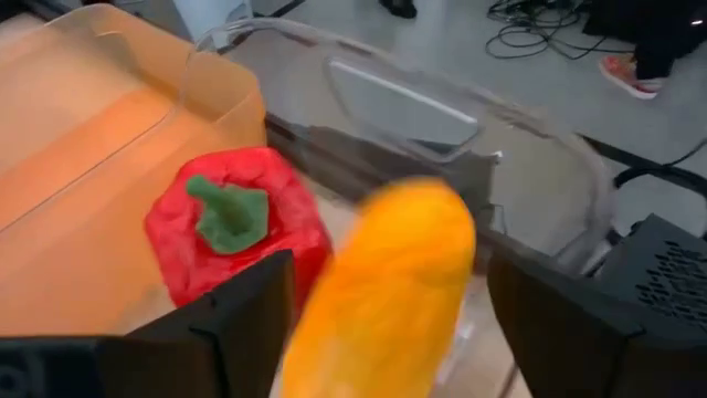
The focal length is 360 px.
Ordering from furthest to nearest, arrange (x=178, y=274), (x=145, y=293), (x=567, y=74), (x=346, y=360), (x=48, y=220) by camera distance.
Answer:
1. (x=567, y=74)
2. (x=48, y=220)
3. (x=145, y=293)
4. (x=178, y=274)
5. (x=346, y=360)

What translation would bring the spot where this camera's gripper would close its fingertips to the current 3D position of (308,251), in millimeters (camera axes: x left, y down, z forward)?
(27, 0, 21)

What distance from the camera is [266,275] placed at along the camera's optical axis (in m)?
0.084

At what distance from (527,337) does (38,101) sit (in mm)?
357

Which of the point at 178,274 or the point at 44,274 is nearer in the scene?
the point at 178,274

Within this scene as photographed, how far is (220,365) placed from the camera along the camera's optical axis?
0.198 ft

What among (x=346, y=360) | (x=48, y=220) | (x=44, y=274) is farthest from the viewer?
(x=48, y=220)

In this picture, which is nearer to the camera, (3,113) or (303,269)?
(303,269)

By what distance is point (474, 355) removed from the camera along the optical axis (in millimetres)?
180

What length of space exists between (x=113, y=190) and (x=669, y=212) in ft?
4.912

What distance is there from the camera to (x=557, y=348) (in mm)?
73

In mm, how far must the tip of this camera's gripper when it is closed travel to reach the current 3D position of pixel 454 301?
25

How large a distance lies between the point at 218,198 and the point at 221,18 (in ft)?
6.393

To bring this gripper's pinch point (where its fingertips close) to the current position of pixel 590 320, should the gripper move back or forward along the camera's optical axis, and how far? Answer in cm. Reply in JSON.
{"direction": "back", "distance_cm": 4.5}

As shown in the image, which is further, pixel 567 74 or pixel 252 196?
pixel 567 74

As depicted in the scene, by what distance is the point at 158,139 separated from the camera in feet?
0.893

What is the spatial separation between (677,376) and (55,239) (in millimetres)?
295

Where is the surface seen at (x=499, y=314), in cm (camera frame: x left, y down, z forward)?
(-3.9, 3.1, 9.6)

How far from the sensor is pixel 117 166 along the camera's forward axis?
0.849 feet

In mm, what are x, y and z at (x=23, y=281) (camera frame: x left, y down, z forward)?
(142, 35, 152)

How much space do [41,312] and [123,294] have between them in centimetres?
3.5

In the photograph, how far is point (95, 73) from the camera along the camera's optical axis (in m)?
0.295

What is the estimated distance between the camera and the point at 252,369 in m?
0.074

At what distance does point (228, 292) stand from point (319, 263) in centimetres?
5.9

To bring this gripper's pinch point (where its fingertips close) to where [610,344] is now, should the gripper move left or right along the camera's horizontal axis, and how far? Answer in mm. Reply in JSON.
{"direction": "right", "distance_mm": 33}

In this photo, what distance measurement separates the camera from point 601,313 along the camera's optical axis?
64 mm

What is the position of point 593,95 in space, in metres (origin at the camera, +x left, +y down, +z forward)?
(-1.015, -0.442, 1.501)
